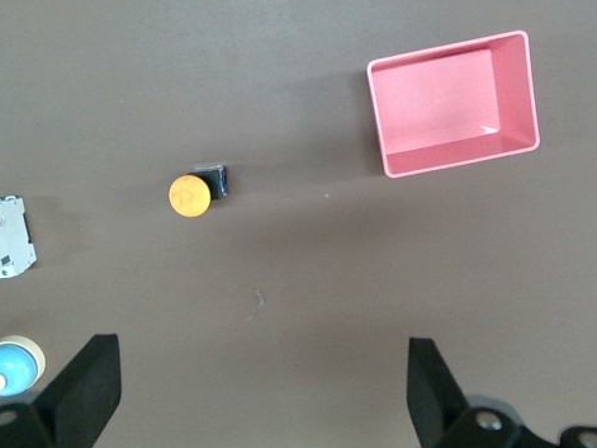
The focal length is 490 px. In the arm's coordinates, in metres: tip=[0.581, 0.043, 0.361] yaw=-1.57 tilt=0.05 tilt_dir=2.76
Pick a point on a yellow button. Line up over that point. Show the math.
Yellow button: at (189, 194)
Going straight down, the gripper lands at: (293, 172)
Offset right in the picture ≈ -0.092 m
Offset up in the picture ≈ -0.006 m
Picture right, in the arm's axes = (cos(yaw), sin(yaw)) = (cos(-1.57), sin(-1.57)) = (0.001, -1.000)
Picture up, in the arm's axes = (-sin(yaw), cos(yaw)) = (1.000, 0.001)
Move = offset right × picture right + offset up × picture up = -0.092 × (0.001, -1.000) + (-0.006) × (1.000, 0.001) = (-0.006, 0.092) m
New position = tip + move = (0.581, 0.043) + (-0.006, 0.092) = (0.575, 0.135) m
Length of the move = √((-0.006)² + 0.092²) = 0.092 m
Already lined up (within 0.02 m)? 0.092 ≥ 0.02, so no
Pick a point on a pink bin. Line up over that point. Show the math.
Pink bin: at (454, 105)
Going straight down, the gripper lands at: (293, 172)
Offset right in the picture ≈ 0.168 m
Offset up in the picture ≈ 0.069 m
Picture right, in the arm's axes = (cos(yaw), sin(yaw)) = (cos(-1.57), sin(-1.57)) = (0.001, -1.000)
Picture up, in the arm's axes = (-sin(yaw), cos(yaw)) = (1.000, 0.001)
Move = offset right × picture right + offset up × picture up = 0.168 × (0.001, -1.000) + 0.069 × (1.000, 0.001) = (0.069, -0.168) m
New position = tip + move = (0.581, 0.043) + (0.069, -0.168) = (0.650, -0.125) m
Length of the move = √(0.069² + (-0.168)²) = 0.182 m
Already lined up (within 0.02 m)? 0.182 ≥ 0.02, so no
